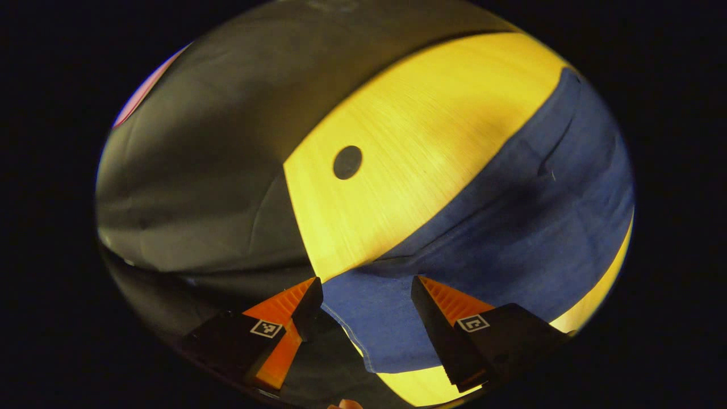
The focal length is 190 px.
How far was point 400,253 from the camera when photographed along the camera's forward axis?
0.18m

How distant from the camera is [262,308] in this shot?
8.3cm

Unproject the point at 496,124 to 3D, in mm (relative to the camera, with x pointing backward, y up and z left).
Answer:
(-133, 100, -140)

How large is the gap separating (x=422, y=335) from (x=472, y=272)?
100mm

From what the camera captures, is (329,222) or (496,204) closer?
(496,204)

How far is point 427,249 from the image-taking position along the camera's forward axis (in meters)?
0.16

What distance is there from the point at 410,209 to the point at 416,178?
38 mm

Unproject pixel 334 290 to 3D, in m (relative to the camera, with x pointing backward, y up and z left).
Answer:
(-0.205, -0.117, 0.036)

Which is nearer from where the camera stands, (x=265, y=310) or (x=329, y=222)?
(x=265, y=310)

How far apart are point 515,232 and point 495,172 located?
66 mm

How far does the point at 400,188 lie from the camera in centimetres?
18.9

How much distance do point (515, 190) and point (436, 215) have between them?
3.36 inches

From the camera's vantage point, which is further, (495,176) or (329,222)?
(329,222)

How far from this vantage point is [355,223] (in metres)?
0.21

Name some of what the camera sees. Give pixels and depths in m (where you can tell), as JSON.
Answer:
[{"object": "dark cloth wall", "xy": [198, 170]}, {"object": "blue jeans", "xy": [500, 228], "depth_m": 0.129}, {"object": "yellow wooden table", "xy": [420, 130]}]

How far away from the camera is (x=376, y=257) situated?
0.19 meters

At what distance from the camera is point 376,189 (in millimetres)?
205

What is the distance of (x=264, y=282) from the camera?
46.3 centimetres
